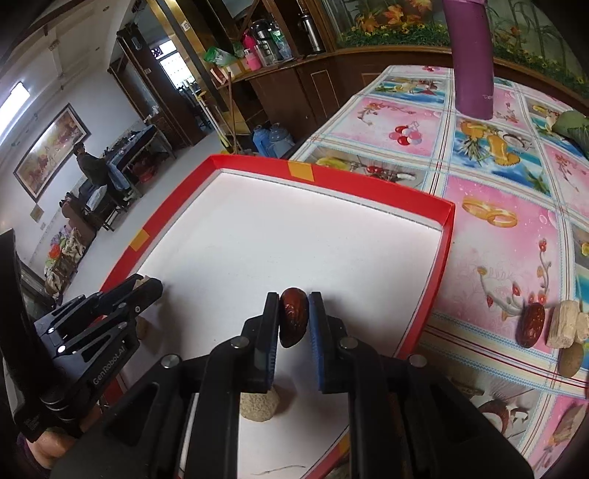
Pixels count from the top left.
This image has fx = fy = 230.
In this picture, how far from the camera is the dark red date located at (293, 316)? Use centimeters. Answer in JSON.
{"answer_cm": 11.0}
I'd like the distance from the camera to the spot at pixel (380, 181). Use centimeters. Answer in JSON.
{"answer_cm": 14.2}
What's farther from the viewpoint: the spot at pixel (158, 137) or the spot at pixel (163, 322)? Answer in JSON.
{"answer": "spot at pixel (158, 137)"}
Which lies at a shorter distance from the camera: the spot at pixel (121, 224) or the spot at pixel (465, 172)? Answer in JSON.
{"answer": "spot at pixel (465, 172)"}
Of the spot at pixel (409, 97) and the spot at pixel (362, 193), is the latter farther from the camera? Answer in JSON.
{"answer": false}
how far is the spot at pixel (465, 172) from the dark red date located at (293, 316) in real life
Use centimeters. Answer in JSON.
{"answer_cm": 19.9}
For the log: distance between the spot at pixel (409, 97) and the spot at pixel (380, 181)? Use centimeters. Answer in JSON.
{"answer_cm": 26.4}
